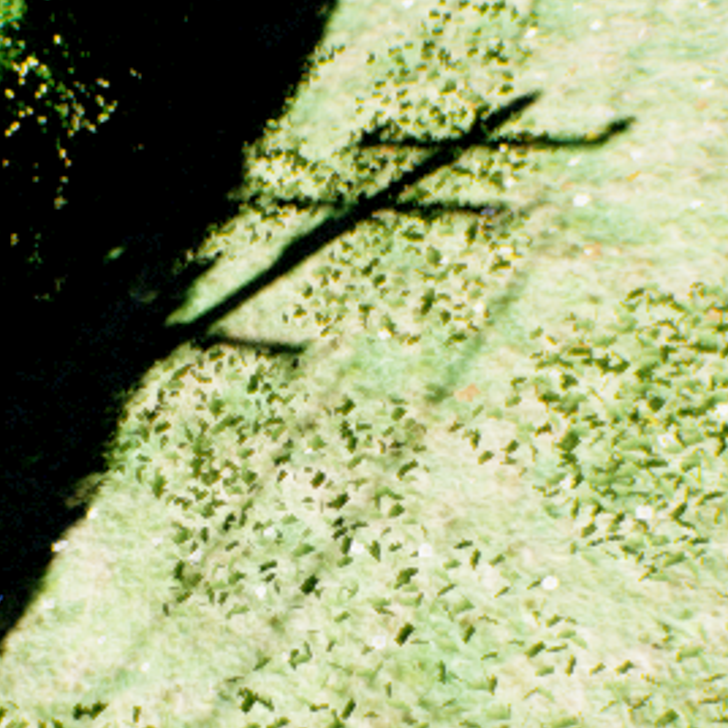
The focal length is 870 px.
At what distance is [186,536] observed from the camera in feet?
16.8

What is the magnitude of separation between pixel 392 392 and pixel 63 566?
2356mm

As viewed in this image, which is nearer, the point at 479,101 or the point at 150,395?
the point at 150,395

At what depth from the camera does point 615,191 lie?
20.9 ft

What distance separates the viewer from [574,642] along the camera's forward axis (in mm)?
4036

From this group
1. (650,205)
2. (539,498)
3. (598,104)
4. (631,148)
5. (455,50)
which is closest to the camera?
(539,498)

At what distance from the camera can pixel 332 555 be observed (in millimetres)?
4726

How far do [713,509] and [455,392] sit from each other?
5.39 ft

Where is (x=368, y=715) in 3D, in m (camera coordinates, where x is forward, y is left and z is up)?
(3.98, -0.03, -1.71)

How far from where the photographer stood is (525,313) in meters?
5.75

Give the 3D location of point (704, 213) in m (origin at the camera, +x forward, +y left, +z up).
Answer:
(5.96, -2.09, 0.85)

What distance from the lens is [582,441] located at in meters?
4.91

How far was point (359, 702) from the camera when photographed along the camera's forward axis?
160 inches

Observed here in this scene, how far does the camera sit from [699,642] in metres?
3.91

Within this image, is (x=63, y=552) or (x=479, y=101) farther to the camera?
(x=479, y=101)

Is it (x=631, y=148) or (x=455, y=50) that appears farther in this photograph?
(x=455, y=50)

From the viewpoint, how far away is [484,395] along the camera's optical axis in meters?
5.34

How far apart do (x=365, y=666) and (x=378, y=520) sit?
92 cm

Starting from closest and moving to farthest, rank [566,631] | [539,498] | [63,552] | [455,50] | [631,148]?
[566,631] → [539,498] → [63,552] → [631,148] → [455,50]

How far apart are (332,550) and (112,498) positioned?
5.50 feet

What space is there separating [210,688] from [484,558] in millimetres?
1598

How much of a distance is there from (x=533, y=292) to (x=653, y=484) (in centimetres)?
171

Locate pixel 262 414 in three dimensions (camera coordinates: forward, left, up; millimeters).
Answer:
(5623, 666, -359)
